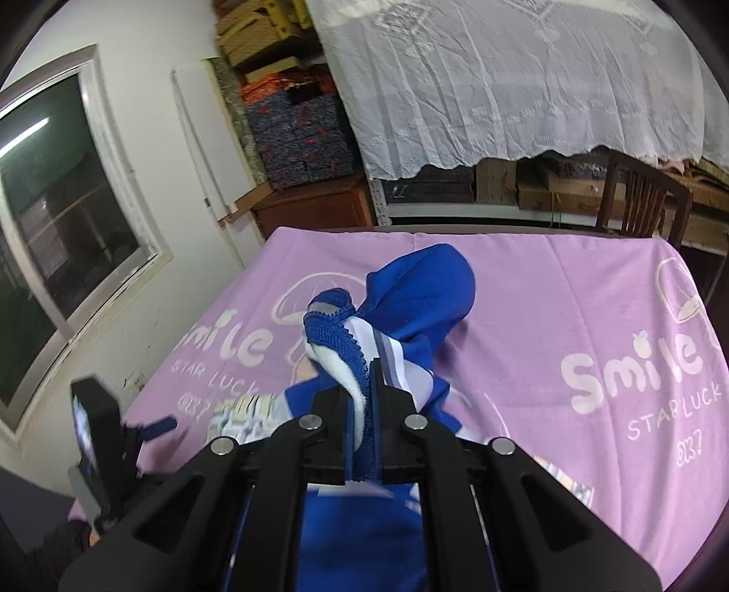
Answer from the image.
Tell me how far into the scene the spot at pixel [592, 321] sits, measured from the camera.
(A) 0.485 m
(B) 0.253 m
B
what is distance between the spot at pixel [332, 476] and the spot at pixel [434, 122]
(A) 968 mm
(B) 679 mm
A
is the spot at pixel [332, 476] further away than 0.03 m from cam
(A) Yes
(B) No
A
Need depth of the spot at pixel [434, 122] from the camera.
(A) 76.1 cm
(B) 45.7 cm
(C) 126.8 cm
A
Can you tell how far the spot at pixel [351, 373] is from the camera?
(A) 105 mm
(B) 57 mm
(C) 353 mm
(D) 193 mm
A
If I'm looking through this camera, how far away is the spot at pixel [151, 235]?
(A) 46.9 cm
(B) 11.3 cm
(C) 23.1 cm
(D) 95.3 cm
D
